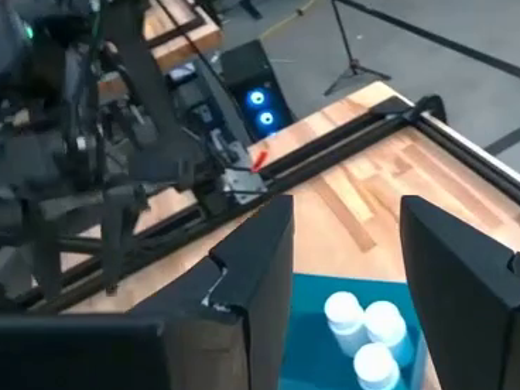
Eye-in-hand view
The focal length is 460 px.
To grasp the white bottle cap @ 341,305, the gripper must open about 4 centimeters.
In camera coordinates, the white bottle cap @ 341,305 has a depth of 49 centimeters.
